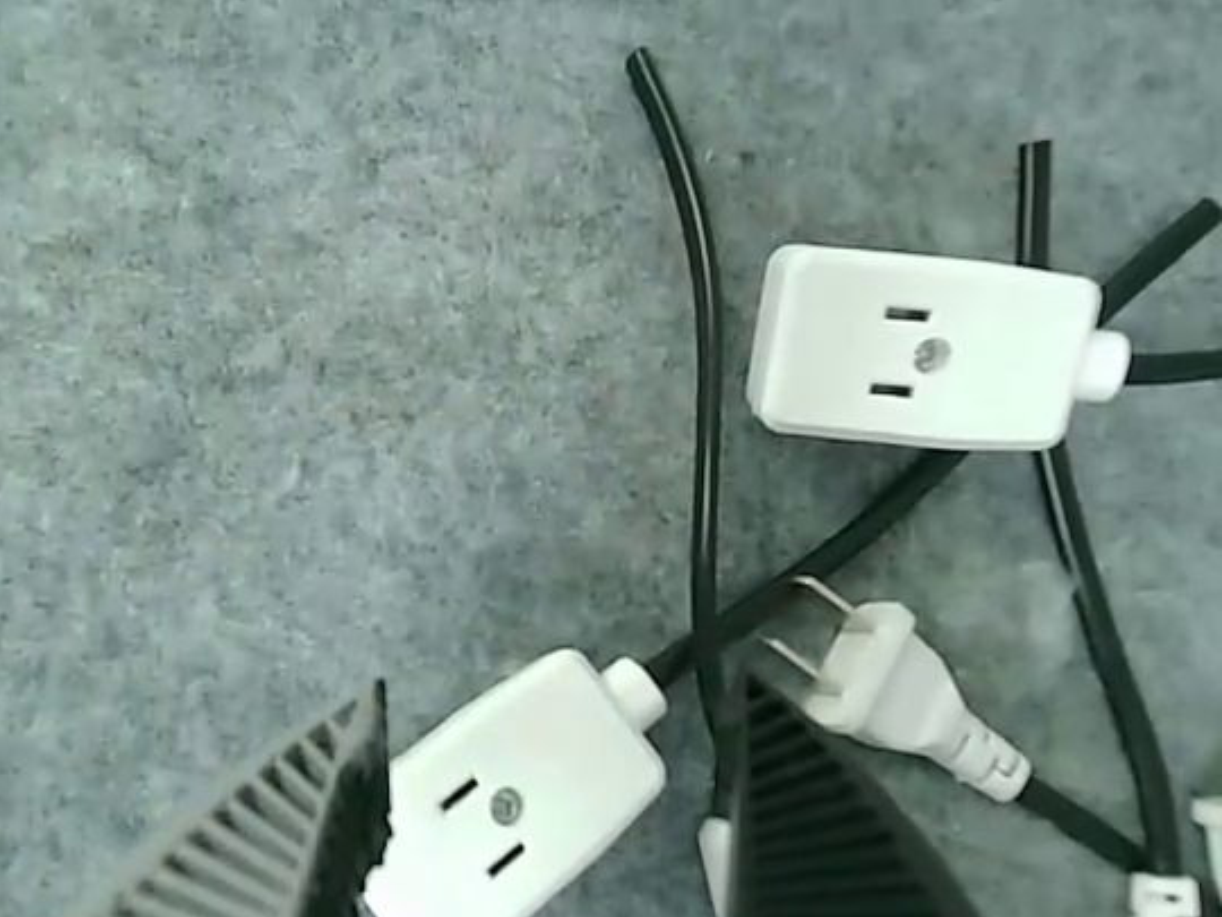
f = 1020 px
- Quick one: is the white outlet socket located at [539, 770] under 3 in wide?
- Yes.
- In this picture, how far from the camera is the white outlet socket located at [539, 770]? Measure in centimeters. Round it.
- Somewhere near 15 cm.
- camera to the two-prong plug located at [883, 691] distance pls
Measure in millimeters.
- I'd say 167 mm.
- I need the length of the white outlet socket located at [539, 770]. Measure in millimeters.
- I'd say 55 mm.
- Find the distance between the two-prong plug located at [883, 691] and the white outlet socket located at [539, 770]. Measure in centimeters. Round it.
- Somewhere around 6 cm.
